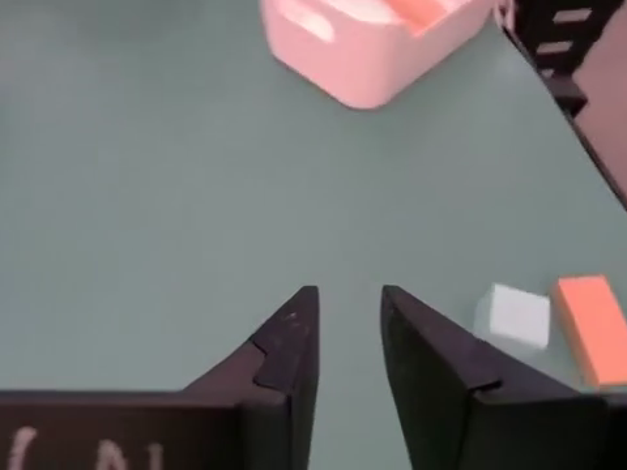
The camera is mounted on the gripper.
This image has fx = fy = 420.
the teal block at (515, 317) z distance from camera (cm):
22.4
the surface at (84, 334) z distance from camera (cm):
24.1
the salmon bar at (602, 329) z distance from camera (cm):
23.6
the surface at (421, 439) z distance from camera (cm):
7.9
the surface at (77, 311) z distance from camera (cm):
24.7
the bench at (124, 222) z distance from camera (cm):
28.0
